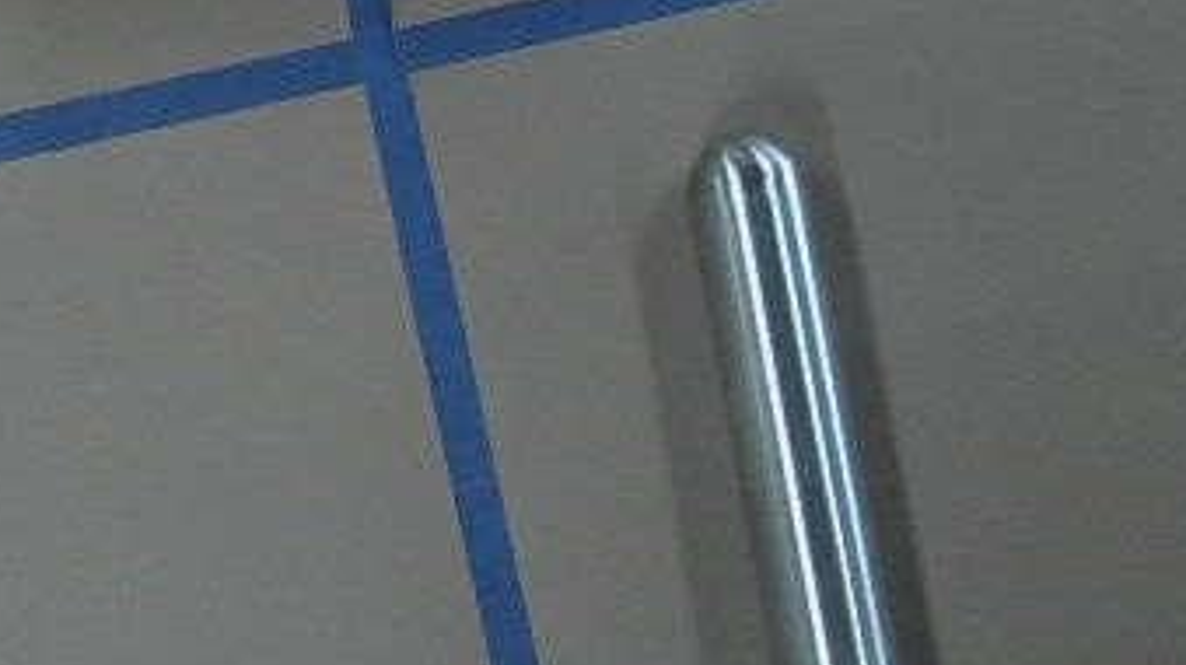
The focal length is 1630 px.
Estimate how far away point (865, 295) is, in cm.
34.7
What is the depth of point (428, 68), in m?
0.348
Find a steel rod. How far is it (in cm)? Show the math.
Pixel: (830, 603)
Edges: (766, 612), (883, 589)
Apparent span = √((883 - 766)² + (612 - 589)²) = 119 px
Actual span ≈ 2.4 cm
Distance from the camera = focal length × actual span / apparent span = 1630 × 2.4 / 119 = 32.9 cm
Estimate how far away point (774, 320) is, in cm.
33.2
